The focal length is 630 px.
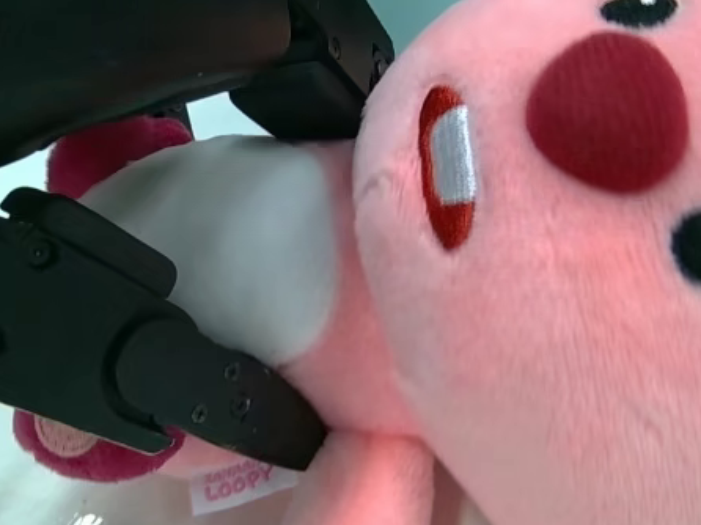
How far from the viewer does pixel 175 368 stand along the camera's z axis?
0.312 feet

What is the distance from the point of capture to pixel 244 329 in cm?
10.8

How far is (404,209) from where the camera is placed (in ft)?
0.285

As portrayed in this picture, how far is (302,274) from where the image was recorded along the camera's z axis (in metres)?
0.107

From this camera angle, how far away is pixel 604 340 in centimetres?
7.7

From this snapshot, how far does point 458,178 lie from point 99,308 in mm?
53

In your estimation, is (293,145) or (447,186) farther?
(293,145)

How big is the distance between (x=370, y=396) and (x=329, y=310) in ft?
0.058

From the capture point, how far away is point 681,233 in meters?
0.076

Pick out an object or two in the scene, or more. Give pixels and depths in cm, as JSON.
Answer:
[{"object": "small tag", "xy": [231, 486], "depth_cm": 14.0}]

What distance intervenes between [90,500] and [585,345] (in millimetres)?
132

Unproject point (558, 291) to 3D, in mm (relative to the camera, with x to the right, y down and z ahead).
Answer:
(25, 3, 79)

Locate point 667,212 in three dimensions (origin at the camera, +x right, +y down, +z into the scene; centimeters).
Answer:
(3.8, -0.6, 7.7)

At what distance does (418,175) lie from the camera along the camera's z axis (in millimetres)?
87

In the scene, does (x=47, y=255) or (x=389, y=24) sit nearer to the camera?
(x=47, y=255)

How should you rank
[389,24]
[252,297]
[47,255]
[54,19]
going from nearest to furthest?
[54,19]
[47,255]
[252,297]
[389,24]

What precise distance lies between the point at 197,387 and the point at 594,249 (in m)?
0.062

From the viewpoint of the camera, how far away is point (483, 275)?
8.2 cm
